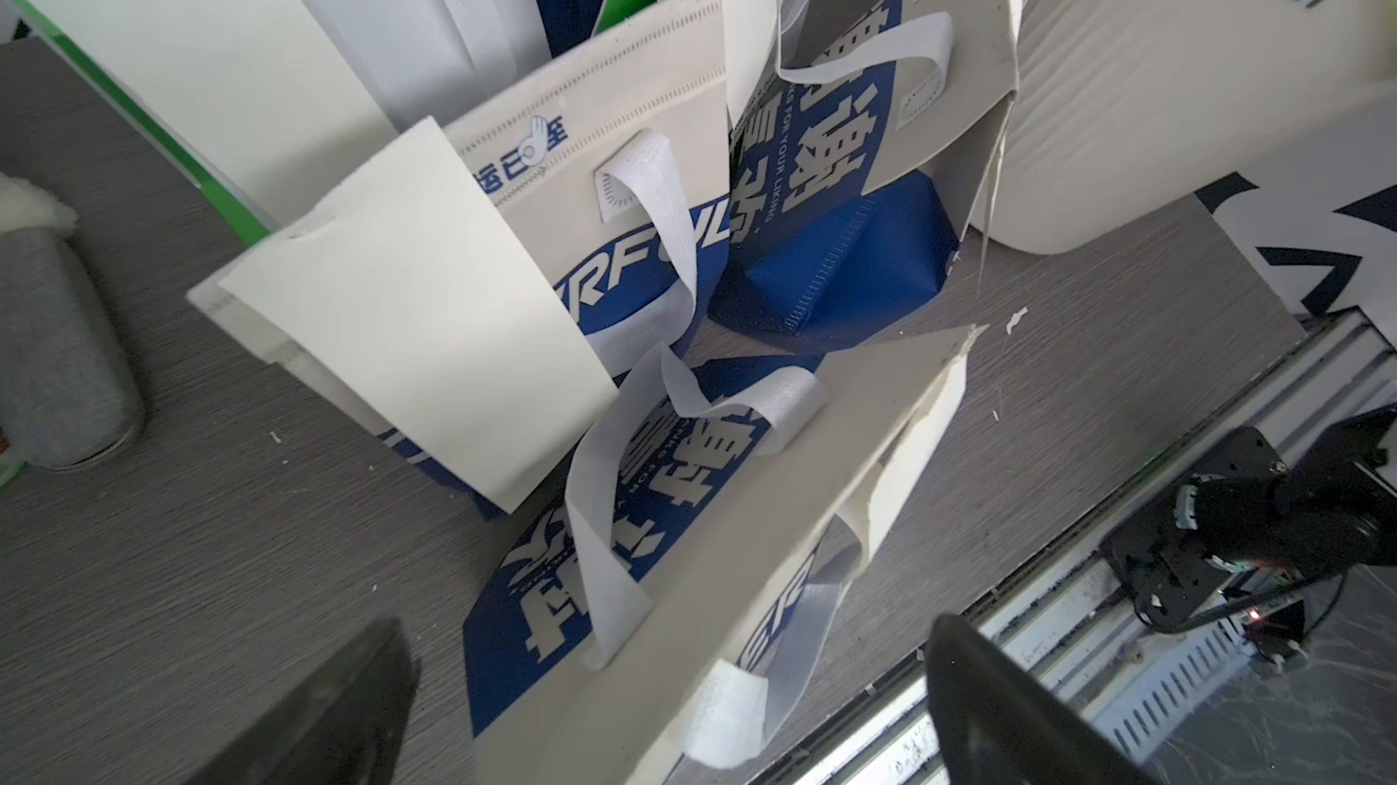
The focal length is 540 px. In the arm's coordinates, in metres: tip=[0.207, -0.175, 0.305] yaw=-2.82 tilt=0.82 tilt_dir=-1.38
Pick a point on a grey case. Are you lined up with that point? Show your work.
Grey case: at (54, 372)
Spot straight below the gripper: (621, 605)
Offset right in the image ≈ -0.330 m
Offset up in the image ≈ 0.112 m
Image right, in the arm's axes = (cos(yaw), sin(yaw)) = (cos(-2.82), sin(-2.82)) = (-0.949, -0.316)
Image up, in the arm's axes = (-sin(yaw), cos(yaw)) = (0.316, -0.949)
Move = offset right × image right + offset up × image up = -0.330 × (-0.949, -0.316) + 0.112 × (0.316, -0.949) = (0.349, -0.002) m
New position = tip + move = (0.207, -0.175) + (0.349, -0.002) = (0.556, -0.177) m
Length of the move = √(0.349² + (-0.002)²) = 0.349 m
Lined up (within 0.02 m)? 0.349 ≥ 0.02, so no
